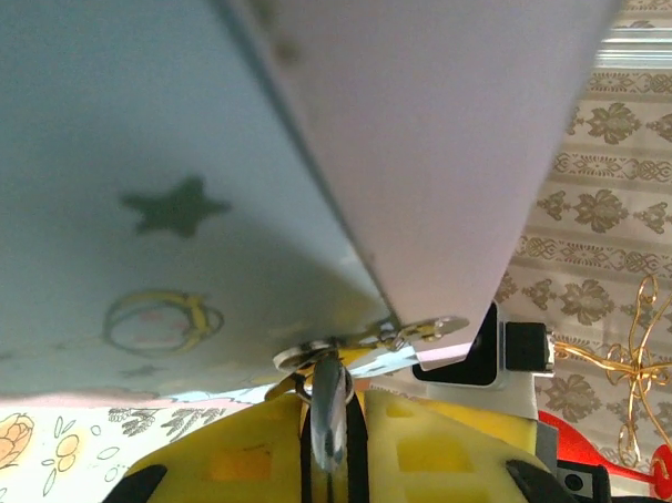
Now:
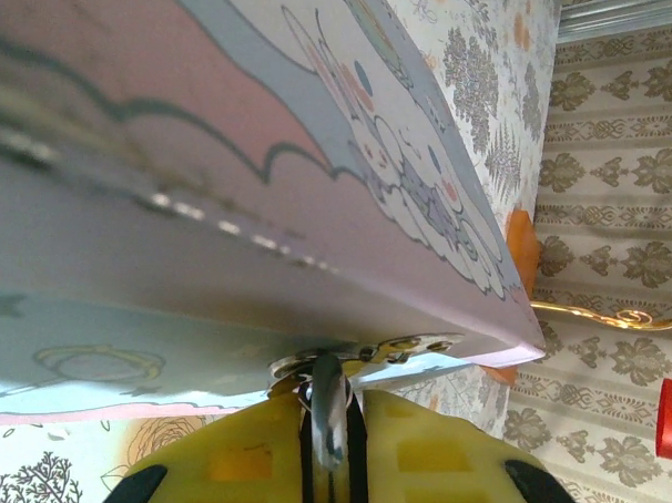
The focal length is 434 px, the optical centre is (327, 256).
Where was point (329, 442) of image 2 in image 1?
moved
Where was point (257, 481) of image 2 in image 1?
on the gripper
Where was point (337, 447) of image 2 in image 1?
moved
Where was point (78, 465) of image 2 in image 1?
out of view
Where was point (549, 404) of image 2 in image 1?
hidden
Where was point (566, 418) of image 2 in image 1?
hidden
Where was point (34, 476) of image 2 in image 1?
out of view
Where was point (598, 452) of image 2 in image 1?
hidden
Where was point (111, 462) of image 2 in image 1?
out of view
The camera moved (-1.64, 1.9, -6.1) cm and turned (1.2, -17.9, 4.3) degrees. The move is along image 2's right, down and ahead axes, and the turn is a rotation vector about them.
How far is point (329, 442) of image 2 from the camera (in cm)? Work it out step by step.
Same point in image 1: it moved, so can't triangulate
Estimated depth ≈ 6.5 cm
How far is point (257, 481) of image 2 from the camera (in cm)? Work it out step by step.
Same point in image 1: it moves with the camera, so can't triangulate
Estimated depth ≈ 6.1 cm
